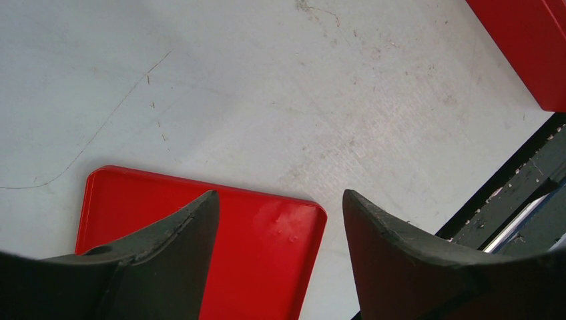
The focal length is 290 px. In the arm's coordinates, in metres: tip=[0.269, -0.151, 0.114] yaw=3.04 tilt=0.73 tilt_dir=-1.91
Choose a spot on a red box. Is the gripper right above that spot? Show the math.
Red box: pixel (523, 23)
Where the gripper would land: (257, 159)
Offset right in the image: about 0.231 m
Offset up in the image: about 0.117 m
Image right, in the arm's axes = (cos(yaw), sin(yaw)) = (cos(3.04), sin(3.04)) = (-0.995, 0.101)
Image up, in the arm's axes = (-sin(yaw), cos(yaw)) = (-0.101, -0.995)
Move = offset right * image right + offset up * image up = 0.231 * (-0.995, 0.101) + 0.117 * (-0.101, -0.995) = (-0.242, -0.093) m
Target = tip + move = (0.269, -0.151) + (-0.242, -0.093) = (0.027, -0.244) m
Distance to move = sqrt((-0.242)^2 + (-0.093)^2) = 0.259 m
Lined up (within 0.02 m)? 0.259 >= 0.02, so no
